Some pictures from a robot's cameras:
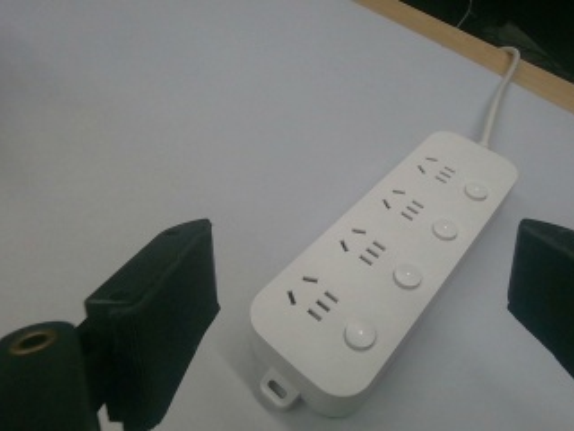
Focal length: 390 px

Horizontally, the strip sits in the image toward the right.
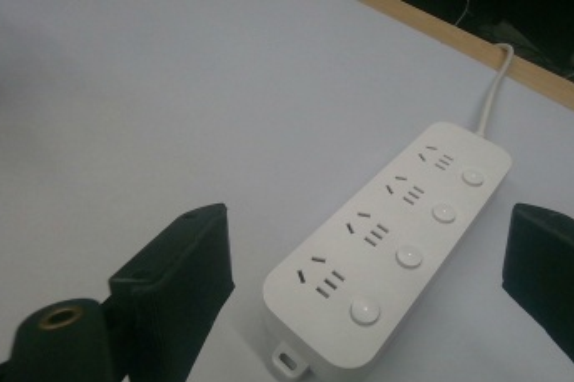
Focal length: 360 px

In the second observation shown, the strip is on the right.
